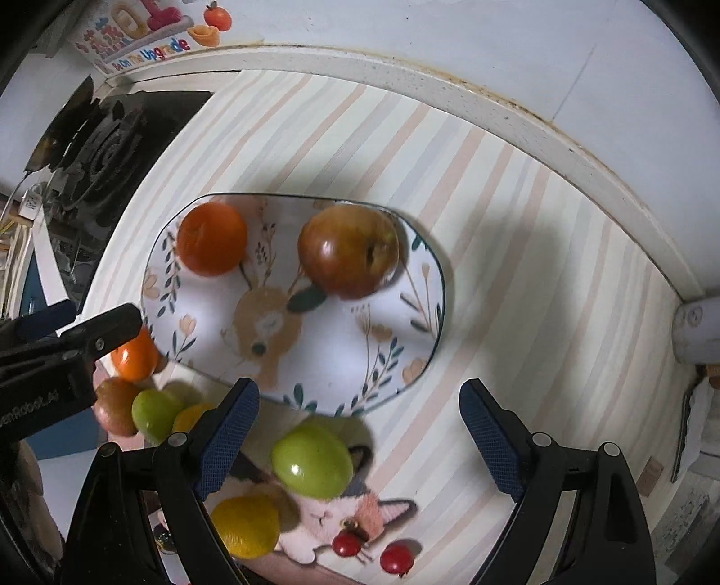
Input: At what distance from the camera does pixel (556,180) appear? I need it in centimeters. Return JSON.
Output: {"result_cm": 21.5}
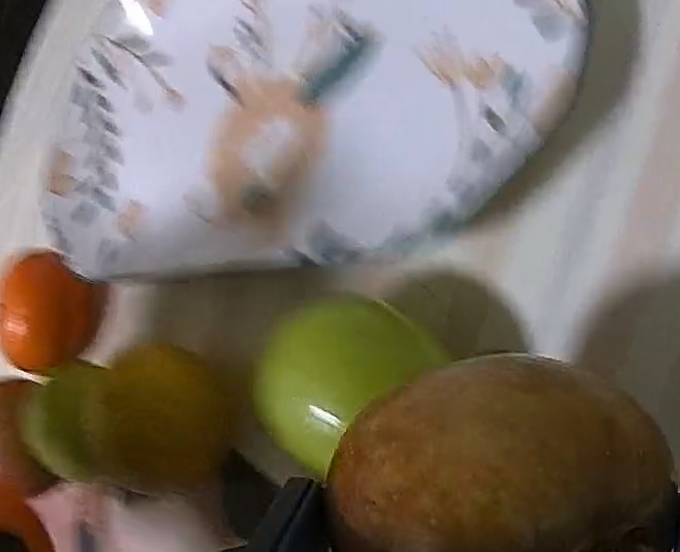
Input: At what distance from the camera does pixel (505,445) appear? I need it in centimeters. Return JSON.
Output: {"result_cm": 9.3}
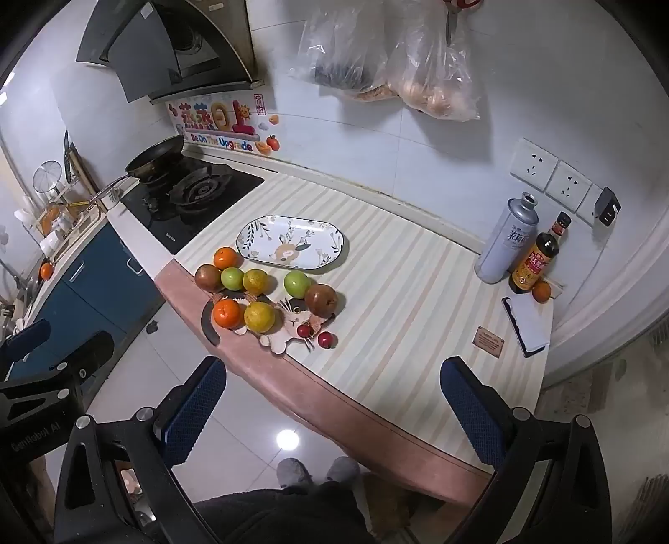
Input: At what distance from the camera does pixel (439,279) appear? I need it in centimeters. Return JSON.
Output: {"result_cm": 57.7}
